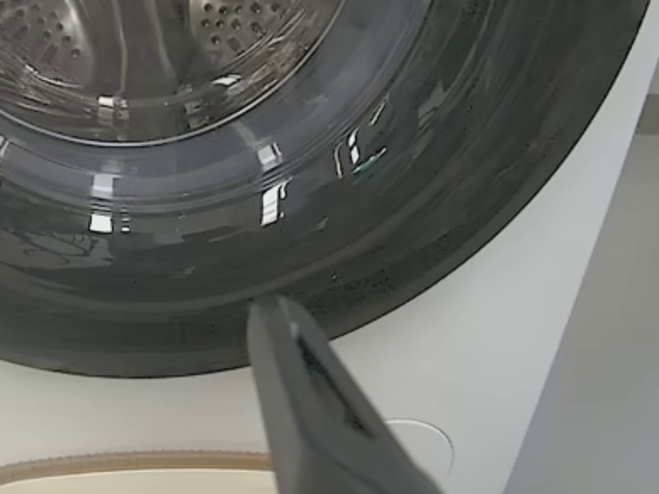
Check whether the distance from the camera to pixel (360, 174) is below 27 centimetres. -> Nope
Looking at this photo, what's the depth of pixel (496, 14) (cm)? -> 43.0 centimetres
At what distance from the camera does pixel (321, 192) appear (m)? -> 0.479 metres
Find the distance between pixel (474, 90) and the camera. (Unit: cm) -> 45.0 centimetres
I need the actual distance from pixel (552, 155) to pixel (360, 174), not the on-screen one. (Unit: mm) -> 94 millimetres
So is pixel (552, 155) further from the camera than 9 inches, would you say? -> Yep
